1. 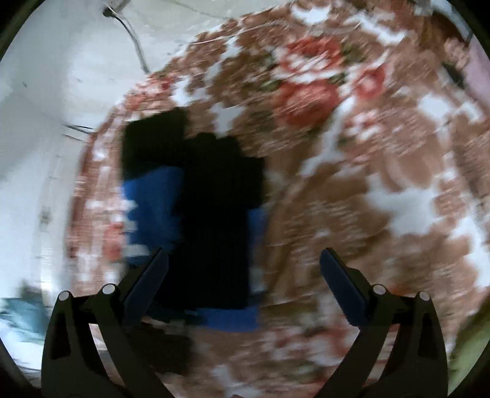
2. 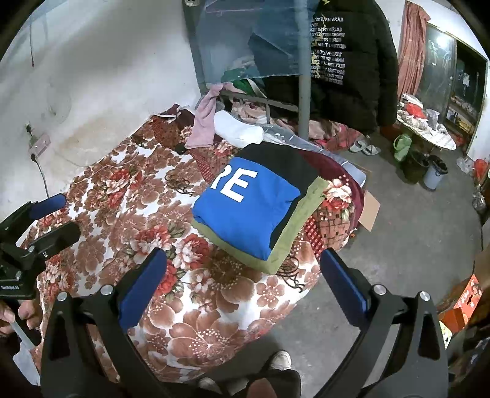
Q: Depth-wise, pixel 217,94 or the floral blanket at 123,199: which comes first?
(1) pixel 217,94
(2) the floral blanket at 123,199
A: 2
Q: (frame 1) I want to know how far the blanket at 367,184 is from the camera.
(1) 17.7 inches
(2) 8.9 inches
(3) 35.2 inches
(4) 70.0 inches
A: 2
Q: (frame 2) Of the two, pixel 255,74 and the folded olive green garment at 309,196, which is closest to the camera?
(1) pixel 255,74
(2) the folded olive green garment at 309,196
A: 2
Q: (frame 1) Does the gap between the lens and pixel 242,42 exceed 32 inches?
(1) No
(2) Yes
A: 1
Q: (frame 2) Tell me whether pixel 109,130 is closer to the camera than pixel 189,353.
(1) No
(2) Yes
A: 1
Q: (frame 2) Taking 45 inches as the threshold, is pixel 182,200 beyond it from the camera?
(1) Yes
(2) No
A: 2
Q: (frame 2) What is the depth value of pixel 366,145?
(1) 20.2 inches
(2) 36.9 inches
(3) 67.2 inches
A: 3
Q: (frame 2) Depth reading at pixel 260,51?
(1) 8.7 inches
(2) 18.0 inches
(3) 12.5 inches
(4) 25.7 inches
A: 4
